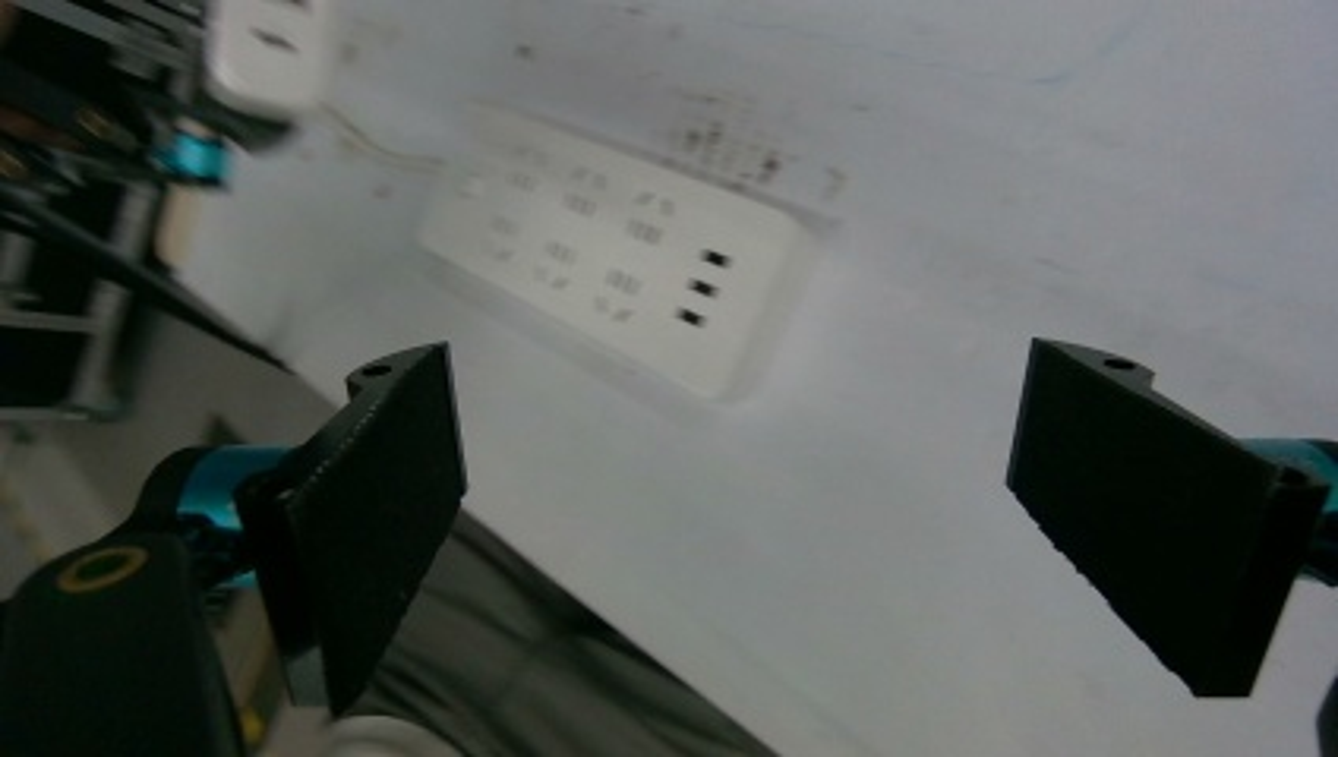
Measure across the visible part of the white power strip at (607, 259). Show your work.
Real span: about 8.5 cm
Edges: (574, 325), (655, 164)
Span in pixels = sqrt((655 - 574)^2 + (325 - 164)^2) = 180 px
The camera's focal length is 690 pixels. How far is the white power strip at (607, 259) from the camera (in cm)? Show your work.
Depth = focal length * real span / span in pixels = 690 * 8.5 / 180 = 32.6 cm
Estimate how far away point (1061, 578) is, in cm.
25.6
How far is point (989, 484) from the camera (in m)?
0.270
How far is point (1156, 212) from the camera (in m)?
0.248
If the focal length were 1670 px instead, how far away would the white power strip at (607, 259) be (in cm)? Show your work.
Depth = focal length * real span / span in pixels = 1670 * 8.5 / 180 = 78.9 cm
